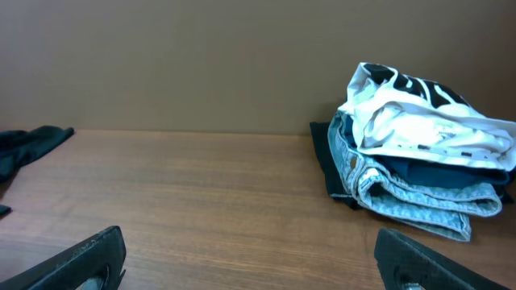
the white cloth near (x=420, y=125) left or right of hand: right
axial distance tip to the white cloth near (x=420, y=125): 25.2 centimetres
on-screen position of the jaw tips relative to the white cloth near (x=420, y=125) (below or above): below
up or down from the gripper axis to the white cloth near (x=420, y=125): down
